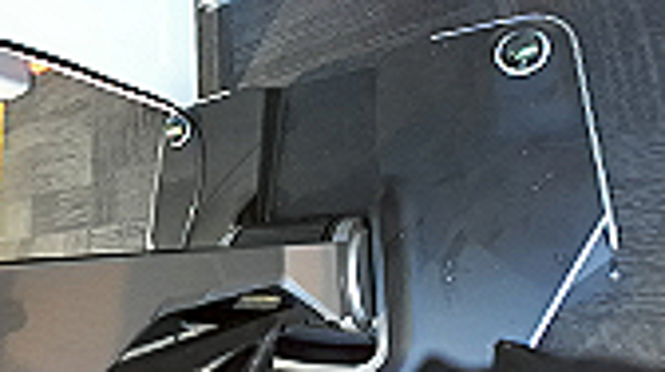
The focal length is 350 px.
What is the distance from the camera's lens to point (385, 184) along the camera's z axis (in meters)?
0.443

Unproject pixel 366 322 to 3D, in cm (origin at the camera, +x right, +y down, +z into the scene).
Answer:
(4.6, 14.4, 37.3)

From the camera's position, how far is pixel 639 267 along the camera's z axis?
1.816 feet

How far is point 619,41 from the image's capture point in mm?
591

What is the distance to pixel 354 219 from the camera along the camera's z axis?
1.308 ft

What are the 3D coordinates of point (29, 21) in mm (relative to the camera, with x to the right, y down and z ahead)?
(-511, -292, 596)

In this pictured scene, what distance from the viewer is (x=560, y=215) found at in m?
0.357

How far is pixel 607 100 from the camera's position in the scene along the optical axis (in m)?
0.593

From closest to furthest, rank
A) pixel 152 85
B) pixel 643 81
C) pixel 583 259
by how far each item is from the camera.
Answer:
pixel 583 259
pixel 643 81
pixel 152 85

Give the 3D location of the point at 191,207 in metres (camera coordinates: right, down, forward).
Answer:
(-0.219, 0.031, 0.575)

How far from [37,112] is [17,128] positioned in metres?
0.152

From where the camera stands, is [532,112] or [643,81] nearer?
[532,112]

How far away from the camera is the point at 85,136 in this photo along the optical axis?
1208 millimetres

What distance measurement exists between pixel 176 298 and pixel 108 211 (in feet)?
3.711

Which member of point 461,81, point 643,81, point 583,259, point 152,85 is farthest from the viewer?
point 152,85

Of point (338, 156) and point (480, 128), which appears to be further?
point (338, 156)

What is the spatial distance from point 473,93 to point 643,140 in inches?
14.92

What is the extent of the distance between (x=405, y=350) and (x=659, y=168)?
0.528 m

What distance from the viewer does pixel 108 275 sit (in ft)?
0.507

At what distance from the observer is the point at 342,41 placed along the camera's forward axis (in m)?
0.821

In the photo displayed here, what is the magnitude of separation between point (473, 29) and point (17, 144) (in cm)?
173.6

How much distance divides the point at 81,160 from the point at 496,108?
132.8 cm

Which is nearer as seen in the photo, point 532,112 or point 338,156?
point 532,112
